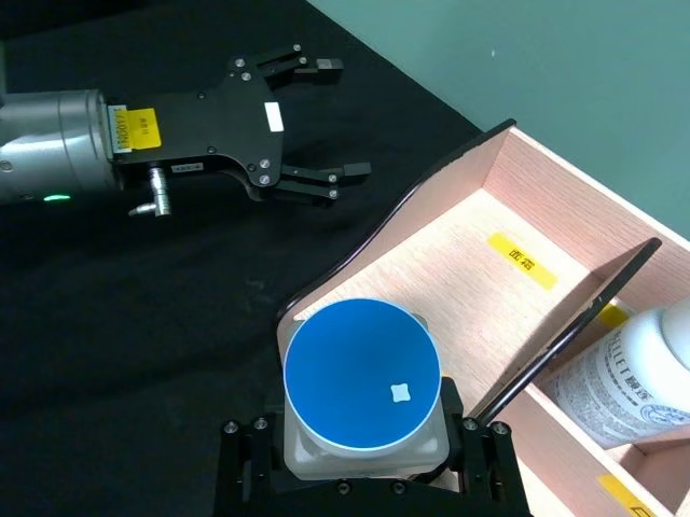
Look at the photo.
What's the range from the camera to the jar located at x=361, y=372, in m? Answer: 0.124 meters
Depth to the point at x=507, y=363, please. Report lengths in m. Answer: 0.236 meters
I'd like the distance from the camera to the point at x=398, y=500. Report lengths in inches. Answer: 4.0 inches
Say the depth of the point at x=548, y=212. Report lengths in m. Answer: 0.278 meters
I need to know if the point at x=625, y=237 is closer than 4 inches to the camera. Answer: No
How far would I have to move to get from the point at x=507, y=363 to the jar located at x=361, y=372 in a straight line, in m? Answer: 0.143 meters
